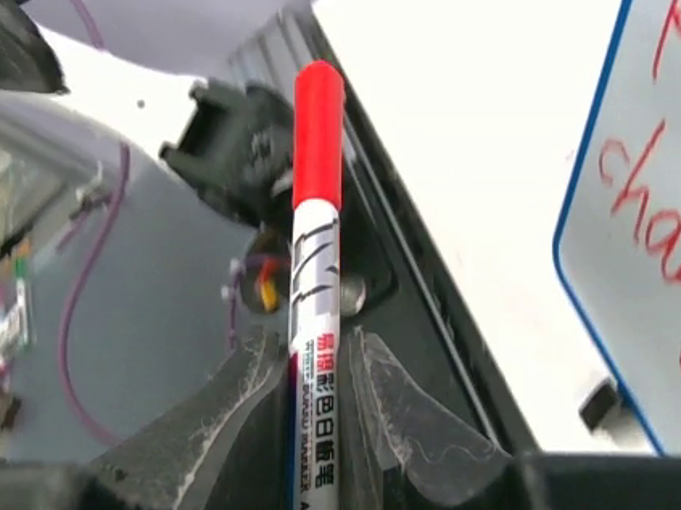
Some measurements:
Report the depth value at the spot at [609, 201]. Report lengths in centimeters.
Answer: The spot at [609, 201] sits about 33.2 centimeters away.
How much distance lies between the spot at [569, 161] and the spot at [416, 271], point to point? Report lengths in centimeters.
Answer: Looks like 12.6 centimeters.
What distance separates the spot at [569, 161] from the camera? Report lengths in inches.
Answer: Around 17.8 inches.
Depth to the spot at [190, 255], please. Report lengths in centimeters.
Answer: The depth is 67.9 centimeters.
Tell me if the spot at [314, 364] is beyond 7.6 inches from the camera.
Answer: no
